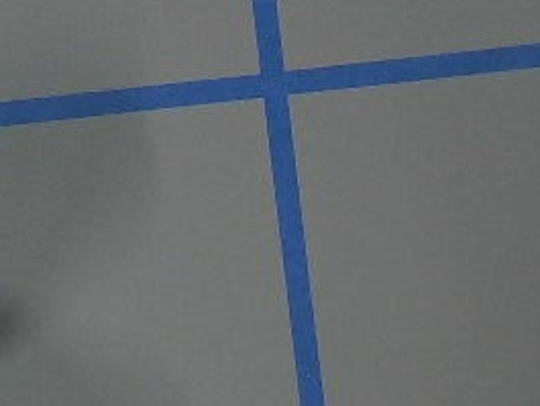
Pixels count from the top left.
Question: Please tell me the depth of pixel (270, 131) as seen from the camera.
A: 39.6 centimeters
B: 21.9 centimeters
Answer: A: 39.6 centimeters

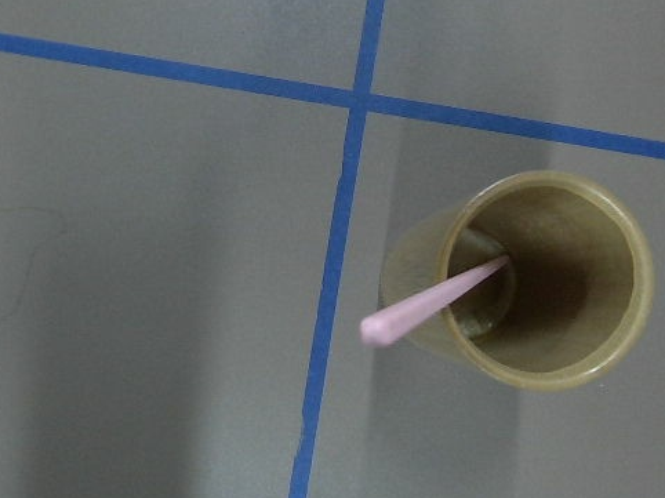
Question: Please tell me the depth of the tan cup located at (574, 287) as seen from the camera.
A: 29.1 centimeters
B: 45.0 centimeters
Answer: A: 29.1 centimeters

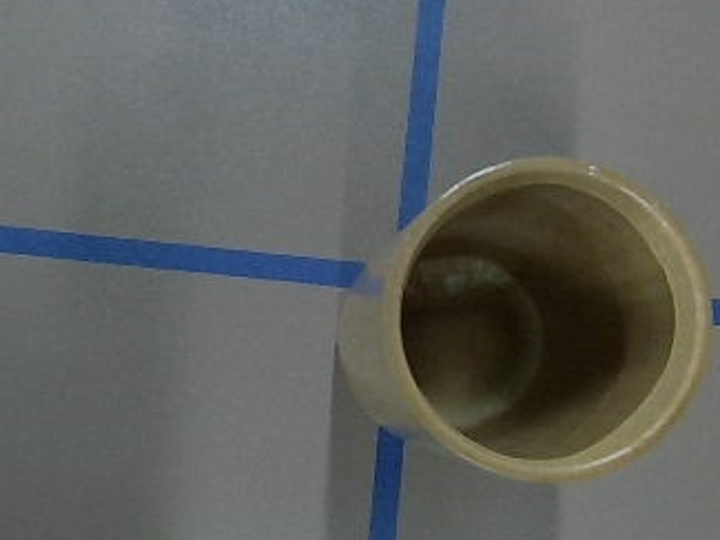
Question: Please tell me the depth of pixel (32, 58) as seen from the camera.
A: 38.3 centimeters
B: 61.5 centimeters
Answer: A: 38.3 centimeters

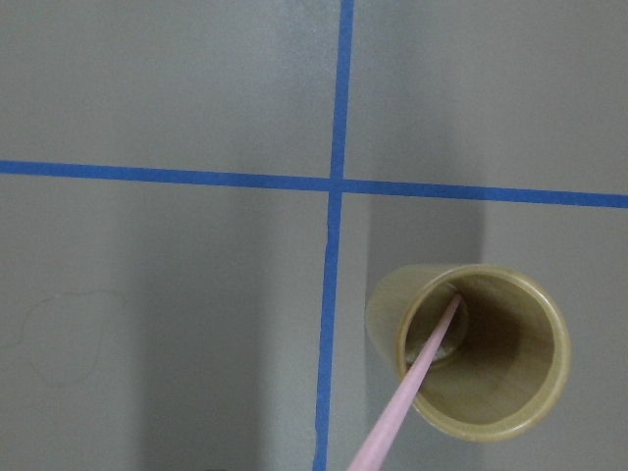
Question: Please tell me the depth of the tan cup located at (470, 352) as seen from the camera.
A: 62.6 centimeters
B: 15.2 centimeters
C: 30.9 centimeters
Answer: C: 30.9 centimeters

